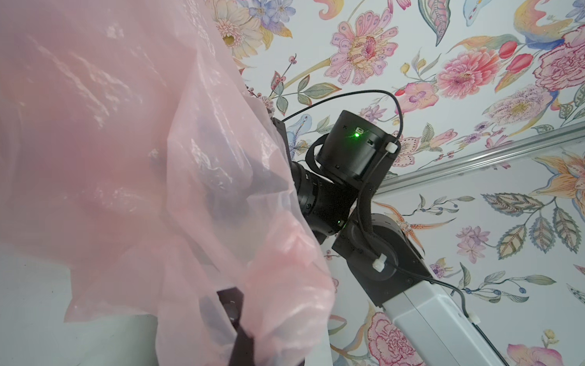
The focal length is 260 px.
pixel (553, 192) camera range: 77 centimeters
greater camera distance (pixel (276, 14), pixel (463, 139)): pixel (463, 139)
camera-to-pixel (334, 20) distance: 49 centimeters
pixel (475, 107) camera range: 71 centimeters
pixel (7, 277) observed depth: 16 centimeters
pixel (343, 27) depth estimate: 50 centimeters
